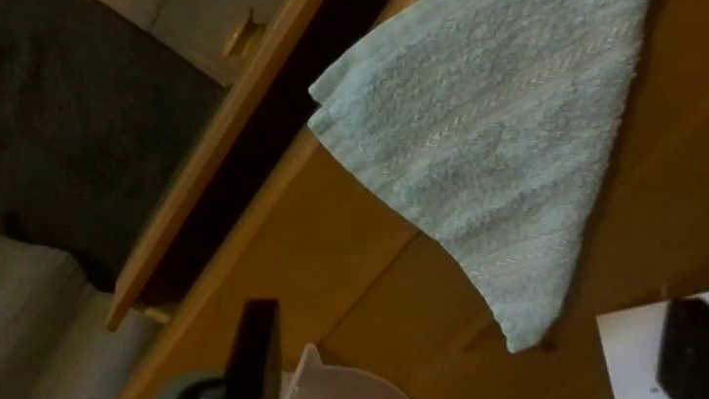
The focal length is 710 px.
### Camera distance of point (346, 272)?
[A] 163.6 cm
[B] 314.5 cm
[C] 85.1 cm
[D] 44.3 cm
[D] 44.3 cm

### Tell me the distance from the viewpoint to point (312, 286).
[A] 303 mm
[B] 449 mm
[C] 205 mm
[B] 449 mm

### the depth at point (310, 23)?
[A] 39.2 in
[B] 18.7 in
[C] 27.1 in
[B] 18.7 in

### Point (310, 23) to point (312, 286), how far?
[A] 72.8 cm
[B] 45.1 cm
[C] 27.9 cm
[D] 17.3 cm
[D] 17.3 cm

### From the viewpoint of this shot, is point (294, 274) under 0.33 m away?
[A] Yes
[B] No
[B] No

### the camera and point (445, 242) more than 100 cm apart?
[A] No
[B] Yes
[A] No

